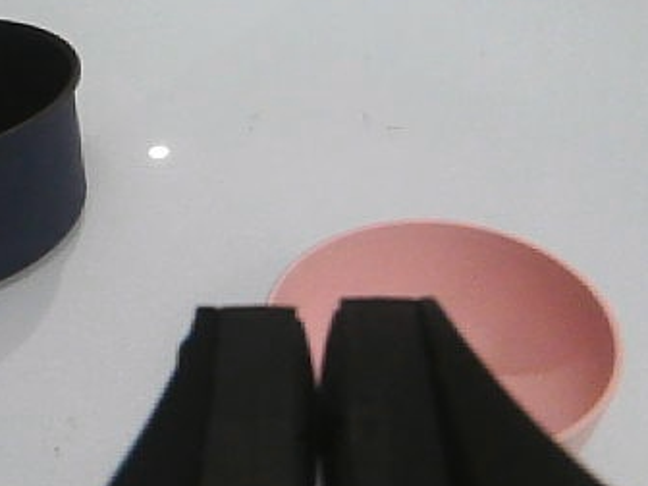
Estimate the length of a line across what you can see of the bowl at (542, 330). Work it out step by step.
True span ≈ 13.1 cm
Opposite edges: (291, 265), (618, 365)
Span in pixels = √((618 − 291)² + (365 − 265)²) = 342 px
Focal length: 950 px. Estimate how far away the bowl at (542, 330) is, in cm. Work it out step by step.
Distance from the camera = focal length × true span / span in pixels = 950 × 13.1 / 342 = 36.4 cm
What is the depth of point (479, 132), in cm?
61.4
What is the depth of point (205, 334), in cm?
10.4
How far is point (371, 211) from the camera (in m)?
0.535
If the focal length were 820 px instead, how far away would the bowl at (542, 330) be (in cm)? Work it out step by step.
Distance from the camera = focal length × true span / span in pixels = 820 × 13.1 / 342 = 31.4 cm
